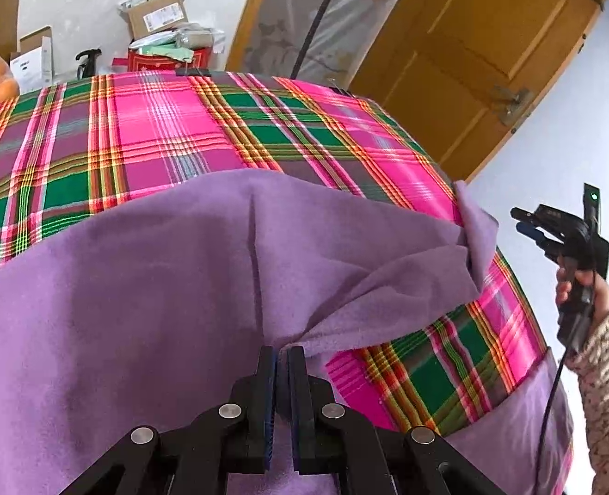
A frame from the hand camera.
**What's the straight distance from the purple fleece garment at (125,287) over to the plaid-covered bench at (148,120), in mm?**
186 millimeters.

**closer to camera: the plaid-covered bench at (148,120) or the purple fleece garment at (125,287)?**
The purple fleece garment.

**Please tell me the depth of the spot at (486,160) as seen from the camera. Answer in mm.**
886 millimeters.

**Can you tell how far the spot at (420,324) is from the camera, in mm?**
186 millimeters.

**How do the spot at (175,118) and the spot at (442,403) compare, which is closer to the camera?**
The spot at (442,403).

